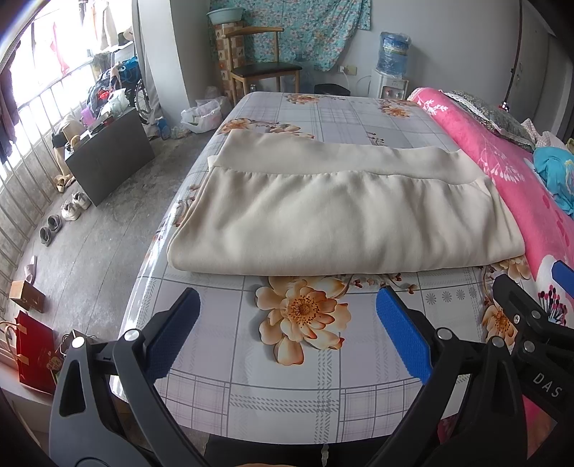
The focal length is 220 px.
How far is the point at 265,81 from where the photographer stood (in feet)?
5.281

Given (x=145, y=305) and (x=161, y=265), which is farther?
(x=161, y=265)

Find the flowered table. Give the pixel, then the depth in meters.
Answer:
(287,359), 0.179 meters

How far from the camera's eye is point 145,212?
970 millimetres

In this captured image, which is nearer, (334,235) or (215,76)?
(334,235)

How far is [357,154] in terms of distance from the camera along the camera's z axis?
30.5 cm

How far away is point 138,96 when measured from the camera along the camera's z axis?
1.330 m

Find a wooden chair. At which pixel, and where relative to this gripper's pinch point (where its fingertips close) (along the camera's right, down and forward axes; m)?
[262,72], offset (-0.155, -0.983, 0.963)

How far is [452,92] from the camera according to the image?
0.563 meters

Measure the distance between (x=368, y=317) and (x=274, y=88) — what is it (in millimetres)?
1898

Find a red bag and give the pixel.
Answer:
(34, 352)

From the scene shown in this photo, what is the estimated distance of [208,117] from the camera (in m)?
1.349

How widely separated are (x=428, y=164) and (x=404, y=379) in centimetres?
30.7

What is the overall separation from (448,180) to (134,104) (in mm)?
2159

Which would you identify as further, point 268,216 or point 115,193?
point 115,193

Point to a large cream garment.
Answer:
(341, 212)

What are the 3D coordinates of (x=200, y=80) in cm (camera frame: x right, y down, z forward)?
(-70.3, -118.0, 137.1)

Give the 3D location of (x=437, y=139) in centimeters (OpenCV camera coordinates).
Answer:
(36.6, -21.6, 41.6)

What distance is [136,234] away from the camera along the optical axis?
88.7 cm

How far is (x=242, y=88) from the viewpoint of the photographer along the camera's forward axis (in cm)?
147.9

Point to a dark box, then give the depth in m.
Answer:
(111, 155), 0.975 m

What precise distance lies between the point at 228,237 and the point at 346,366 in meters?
0.181
